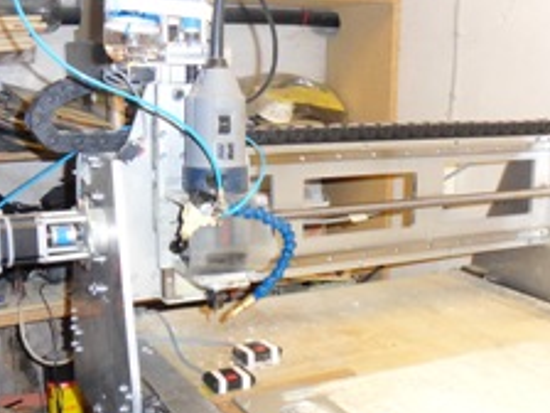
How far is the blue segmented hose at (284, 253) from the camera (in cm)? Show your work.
Opposite edges: (253, 205), (266, 296)
Real span ≈ 11.4 cm
Apparent span = √((266 − 253)² + (296 − 205)²) = 92 px
Focal length ≈ 760 px
Distance = focal length × real span ÷ apparent span = 760 × 11.4 ÷ 92 = 94.2 cm
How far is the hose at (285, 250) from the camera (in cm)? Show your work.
Opposite edges: (256, 205), (267, 296)
Real span ≈ 11.3 cm
Apparent span = √((267 − 256)² + (296 − 205)²) = 92 px
Distance = focal length × real span ÷ apparent span = 760 × 11.3 ÷ 92 = 93.3 cm
